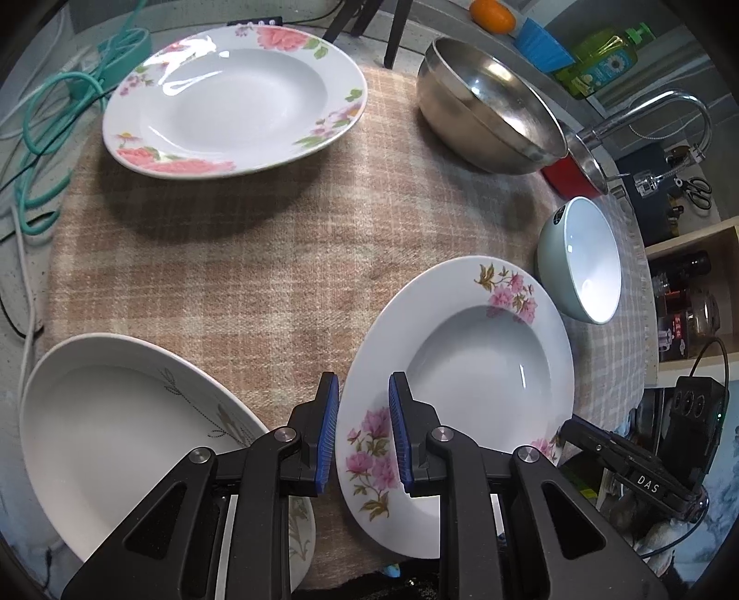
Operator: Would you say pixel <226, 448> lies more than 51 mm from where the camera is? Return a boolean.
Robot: True
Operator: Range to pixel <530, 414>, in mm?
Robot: Approx. 183 mm
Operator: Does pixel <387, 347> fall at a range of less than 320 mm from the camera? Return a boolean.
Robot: True
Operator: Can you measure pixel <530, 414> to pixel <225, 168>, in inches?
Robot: Approx. 10 in
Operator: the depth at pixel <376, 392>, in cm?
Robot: Approx. 13 cm
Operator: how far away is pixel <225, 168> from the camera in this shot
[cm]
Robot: Approx. 11 cm
